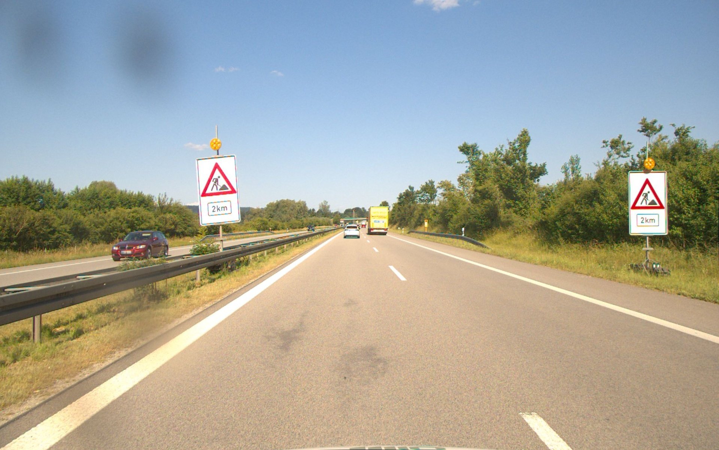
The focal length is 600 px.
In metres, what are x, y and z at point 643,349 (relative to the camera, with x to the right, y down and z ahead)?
(3.46, 1.52, 7.51)

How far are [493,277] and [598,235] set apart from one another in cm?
1488

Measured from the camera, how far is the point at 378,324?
9116mm

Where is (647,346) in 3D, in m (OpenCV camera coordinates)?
(3.55, 1.50, 7.62)

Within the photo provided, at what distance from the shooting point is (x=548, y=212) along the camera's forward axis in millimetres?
38419

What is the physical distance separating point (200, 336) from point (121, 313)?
240 centimetres

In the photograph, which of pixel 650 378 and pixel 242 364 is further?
pixel 242 364

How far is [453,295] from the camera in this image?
42.7ft

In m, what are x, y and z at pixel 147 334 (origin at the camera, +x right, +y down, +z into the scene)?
(-2.97, 1.47, 8.22)

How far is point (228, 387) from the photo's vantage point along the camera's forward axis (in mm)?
5594

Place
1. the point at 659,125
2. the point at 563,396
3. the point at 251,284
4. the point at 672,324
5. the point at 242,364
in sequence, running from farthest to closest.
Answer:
1. the point at 659,125
2. the point at 251,284
3. the point at 672,324
4. the point at 242,364
5. the point at 563,396

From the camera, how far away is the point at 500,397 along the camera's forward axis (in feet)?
17.8

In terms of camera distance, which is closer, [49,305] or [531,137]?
[49,305]

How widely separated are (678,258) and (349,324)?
16.4m

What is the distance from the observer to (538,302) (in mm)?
11951

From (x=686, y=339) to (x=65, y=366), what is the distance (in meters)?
7.72

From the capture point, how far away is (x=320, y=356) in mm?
6912

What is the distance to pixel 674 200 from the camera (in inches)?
898

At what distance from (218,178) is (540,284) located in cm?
1002

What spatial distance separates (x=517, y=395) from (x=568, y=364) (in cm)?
160

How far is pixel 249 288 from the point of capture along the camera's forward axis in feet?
45.7

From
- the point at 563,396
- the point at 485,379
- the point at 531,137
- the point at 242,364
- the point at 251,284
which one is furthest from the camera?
the point at 531,137

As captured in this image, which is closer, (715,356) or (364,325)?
(715,356)
